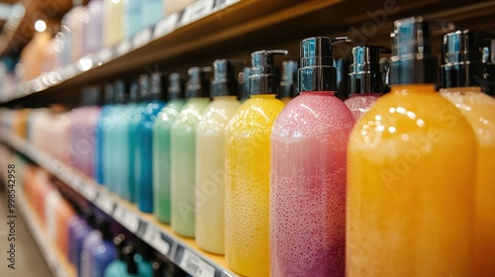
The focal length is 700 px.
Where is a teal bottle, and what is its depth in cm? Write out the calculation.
Position in the image: (187, 150)
Endpoints: (179, 233), (197, 67)
Size in pixels = sqrt((197 - 179)**2 + (233 - 67)**2) = 167 px
True size ~ 20.2 cm
Depth = focal length * true size / size in pixels = 700 * 20.2 / 167 = 84.7 cm
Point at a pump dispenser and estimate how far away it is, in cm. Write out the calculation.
Position in the image: (214, 154)
Endpoints: (206, 249), (224, 59)
Size in pixels = sqrt((224 - 206)**2 + (249 - 59)**2) = 191 px
True size ~ 21.3 cm
Depth = focal length * true size / size in pixels = 700 * 21.3 / 191 = 78.1 cm
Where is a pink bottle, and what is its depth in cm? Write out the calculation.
Position in the image: (365, 78)
Endpoints: (358, 118), (371, 46)
Size in pixels = sqrt((371 - 358)**2 + (118 - 46)**2) = 73 px
True size ~ 6.9 cm
Depth = focal length * true size / size in pixels = 700 * 6.9 / 73 = 66.2 cm
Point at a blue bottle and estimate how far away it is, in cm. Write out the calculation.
Position in the image: (148, 141)
Endpoints: (141, 210), (155, 72)
Size in pixels = sqrt((155 - 141)**2 + (210 - 72)**2) = 139 px
True size ~ 19.4 cm
Depth = focal length * true size / size in pixels = 700 * 19.4 / 139 = 97.7 cm
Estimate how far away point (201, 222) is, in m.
0.789
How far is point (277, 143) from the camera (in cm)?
64.0
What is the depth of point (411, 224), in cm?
55.6
